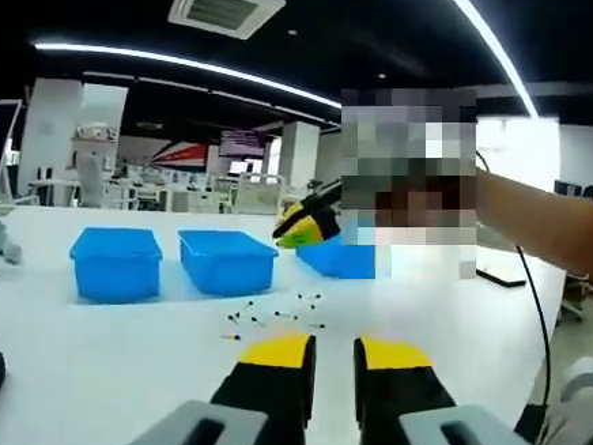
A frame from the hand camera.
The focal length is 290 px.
Q: Let me know the depth of point (497, 169).
(A) 3.86 m
(B) 1.14 m
(C) 0.62 m
(D) 2.09 m
A: (A) 3.86 m
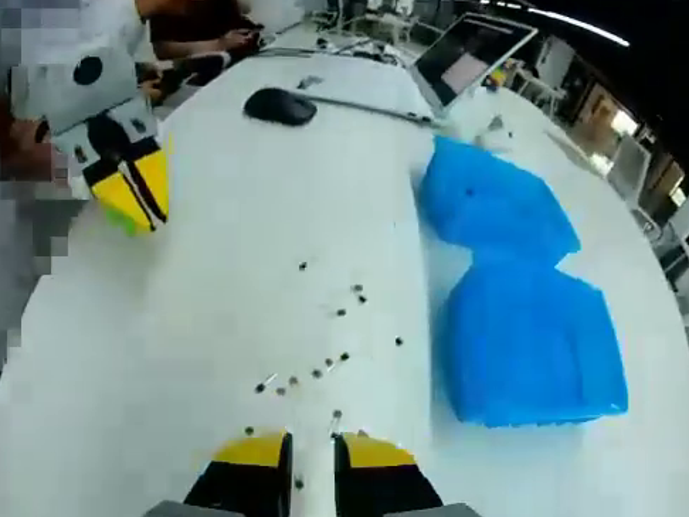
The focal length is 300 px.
Q: Let me know the depth of point (247, 393).
(A) 0.16 m
(B) 0.08 m
A: (A) 0.16 m
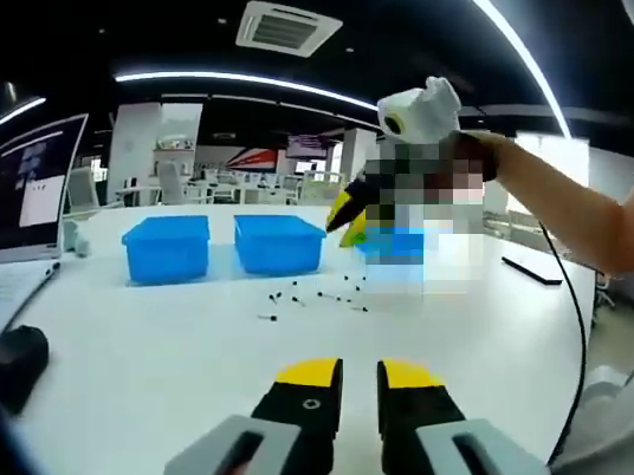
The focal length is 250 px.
Q: Let me know the depth of point (337, 135).
(A) 3.06 m
(B) 5.43 m
(C) 9.60 m
(D) 1.73 m
A: (B) 5.43 m
